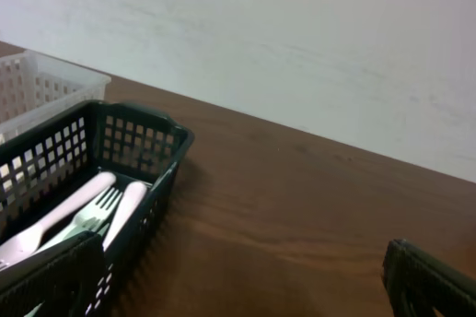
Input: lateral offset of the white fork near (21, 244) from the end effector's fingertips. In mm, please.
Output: Looks like 185 millimetres to the left.
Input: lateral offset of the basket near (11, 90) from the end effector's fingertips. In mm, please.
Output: Looks like 284 millimetres to the left.
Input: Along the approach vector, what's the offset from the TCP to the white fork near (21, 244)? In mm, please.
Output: 120 millimetres from the fingertips.
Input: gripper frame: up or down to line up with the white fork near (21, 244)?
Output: You'd move down.
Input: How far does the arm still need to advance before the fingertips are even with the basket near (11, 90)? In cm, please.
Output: 28.6 centimetres ahead.
